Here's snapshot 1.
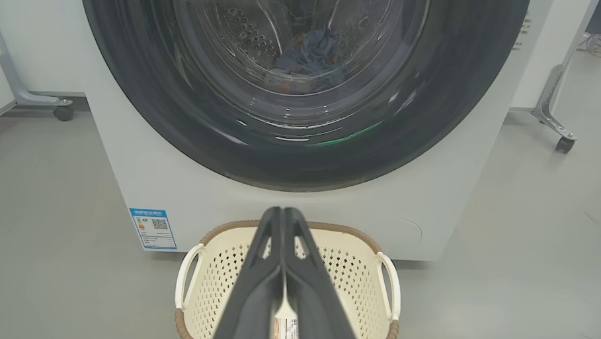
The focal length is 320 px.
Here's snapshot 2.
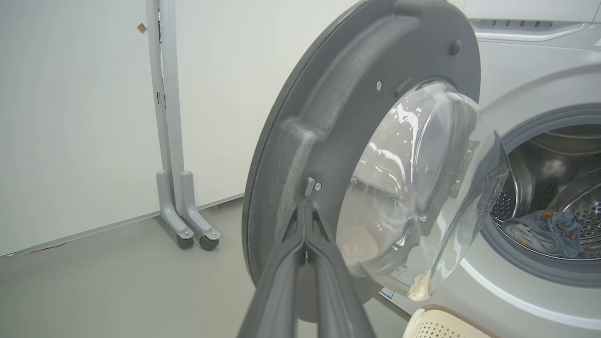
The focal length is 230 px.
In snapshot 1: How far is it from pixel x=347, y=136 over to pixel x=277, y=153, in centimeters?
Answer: A string stretched from pixel x=347, y=136 to pixel x=277, y=153 would measure 9.0 centimetres.
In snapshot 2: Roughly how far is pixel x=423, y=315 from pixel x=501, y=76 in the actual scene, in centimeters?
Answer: Pixel x=501, y=76 lies at a distance from pixel x=423, y=315 of about 54.4 centimetres.
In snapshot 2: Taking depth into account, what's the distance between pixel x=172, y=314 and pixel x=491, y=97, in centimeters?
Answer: The segment joining pixel x=172, y=314 and pixel x=491, y=97 has a length of 75.0 centimetres.
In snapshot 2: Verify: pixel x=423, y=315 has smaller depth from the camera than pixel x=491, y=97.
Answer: No
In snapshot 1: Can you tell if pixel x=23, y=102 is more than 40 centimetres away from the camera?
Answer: Yes
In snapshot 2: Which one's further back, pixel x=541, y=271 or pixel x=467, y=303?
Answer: As for pixel x=541, y=271 and pixel x=467, y=303, the farther away is pixel x=467, y=303.
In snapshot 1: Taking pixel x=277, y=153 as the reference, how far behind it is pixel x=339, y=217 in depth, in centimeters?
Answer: The camera's distance to pixel x=339, y=217 is greater than its distance to pixel x=277, y=153 by 10.5 centimetres.
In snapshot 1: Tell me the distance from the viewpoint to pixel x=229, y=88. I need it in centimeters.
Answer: Seen from the camera, pixel x=229, y=88 lies at a depth of 41.7 centimetres.
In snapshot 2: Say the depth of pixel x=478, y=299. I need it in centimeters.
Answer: In camera coordinates, pixel x=478, y=299 has a depth of 49.7 centimetres.
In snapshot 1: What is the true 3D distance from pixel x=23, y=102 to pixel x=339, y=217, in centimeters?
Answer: The vector from pixel x=23, y=102 to pixel x=339, y=217 has a length of 103.5 centimetres.
